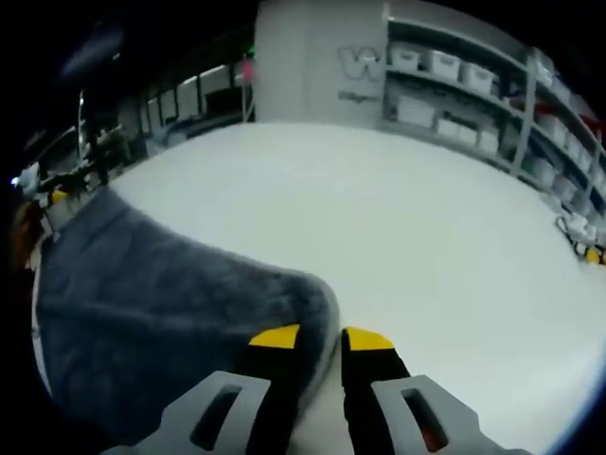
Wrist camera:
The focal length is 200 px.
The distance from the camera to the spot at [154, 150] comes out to 1.71 metres.
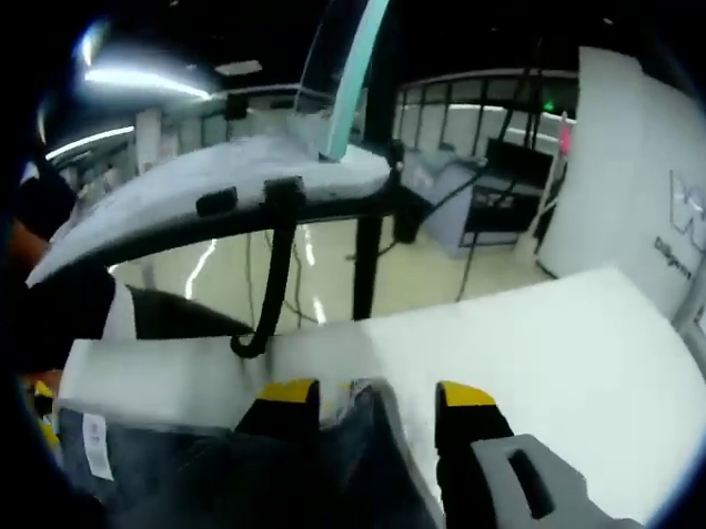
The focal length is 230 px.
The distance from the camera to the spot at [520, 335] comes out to 0.18 metres.
